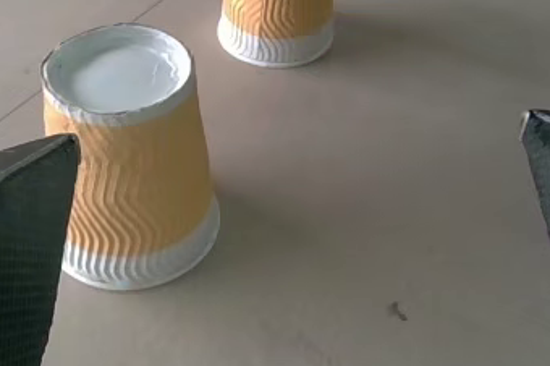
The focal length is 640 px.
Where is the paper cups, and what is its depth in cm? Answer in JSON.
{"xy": [128, 162], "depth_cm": 22.2}
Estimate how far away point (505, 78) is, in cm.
36.1
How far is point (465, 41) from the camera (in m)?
0.387
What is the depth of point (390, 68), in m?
0.364
